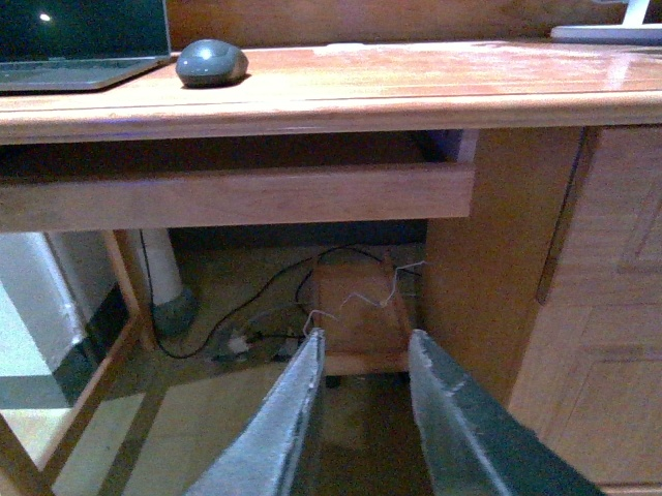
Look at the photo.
The estimated depth of the spot at (609, 185) from the camera is 14.5in.
Measured from the camera, the spot at (42, 216) is 14.3in away.
The camera sees the spot at (146, 373) at a depth of 42.7in.
Between the spot at (118, 274) and the spot at (427, 84), the one closer to the camera is the spot at (427, 84).
Along the camera's viewing axis, the spot at (147, 314) is 43.3in out.
The spot at (145, 213) appears at a camera distance of 14.3in.
